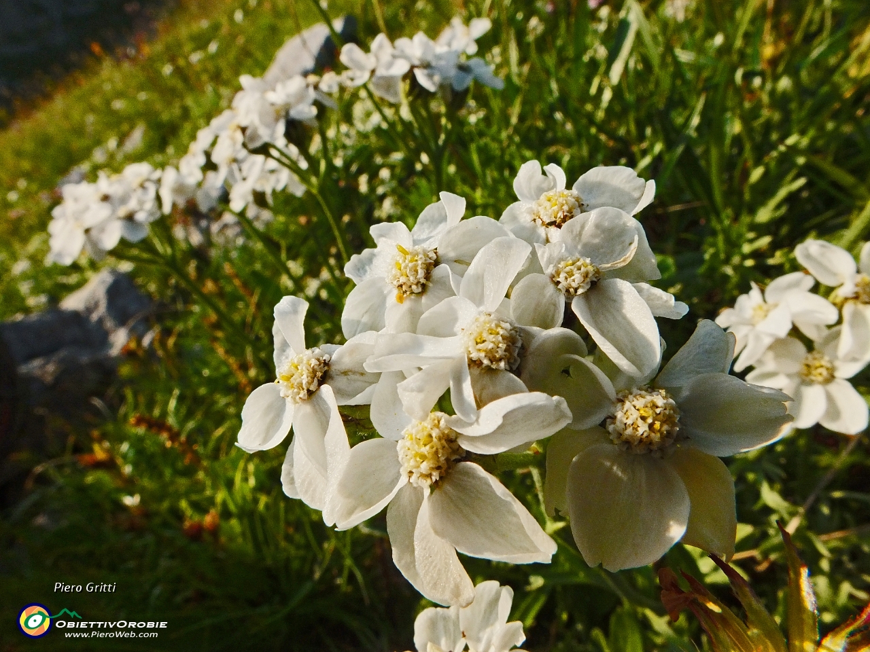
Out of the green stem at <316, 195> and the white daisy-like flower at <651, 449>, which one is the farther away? The green stem is the more distant one.
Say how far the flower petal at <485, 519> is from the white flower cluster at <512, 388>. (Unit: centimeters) I get 1.1 cm.
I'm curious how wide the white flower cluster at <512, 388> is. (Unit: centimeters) 4.6 cm
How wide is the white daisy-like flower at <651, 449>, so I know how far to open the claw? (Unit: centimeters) Roughly 2.2 cm.
